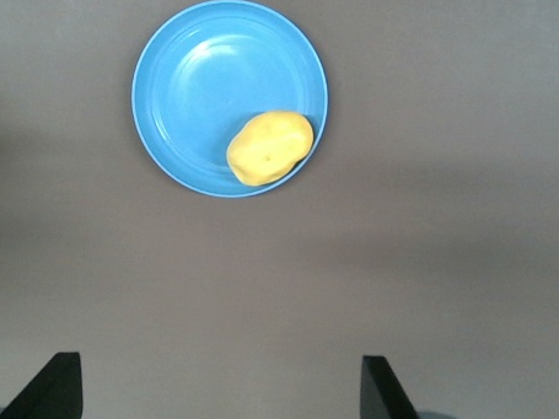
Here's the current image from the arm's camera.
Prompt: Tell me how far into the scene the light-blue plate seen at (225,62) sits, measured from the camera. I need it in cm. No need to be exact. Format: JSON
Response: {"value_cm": 49}

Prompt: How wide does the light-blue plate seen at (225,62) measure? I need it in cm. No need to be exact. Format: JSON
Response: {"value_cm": 20}

